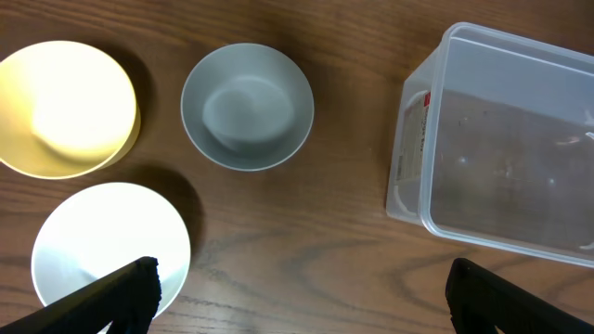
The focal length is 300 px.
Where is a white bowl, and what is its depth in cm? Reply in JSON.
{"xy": [116, 224], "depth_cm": 28.5}
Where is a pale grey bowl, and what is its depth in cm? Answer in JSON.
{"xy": [246, 94], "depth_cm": 32.0}
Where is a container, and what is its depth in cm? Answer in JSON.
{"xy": [492, 174], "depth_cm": 35.2}
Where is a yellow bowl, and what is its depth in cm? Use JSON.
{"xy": [69, 110], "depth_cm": 29.3}
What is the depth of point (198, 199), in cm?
30.2
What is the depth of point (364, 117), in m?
0.338
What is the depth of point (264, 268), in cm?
30.3
